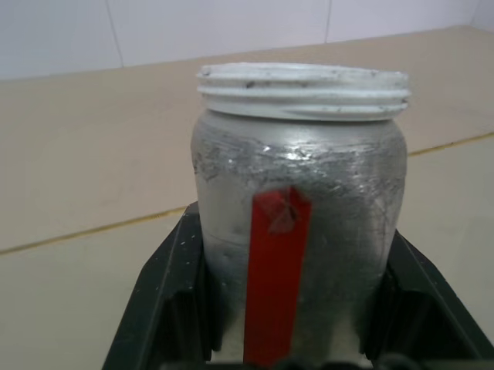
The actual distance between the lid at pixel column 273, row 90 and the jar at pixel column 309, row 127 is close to 1 centimeter.
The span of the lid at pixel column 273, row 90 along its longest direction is 4 centimeters.
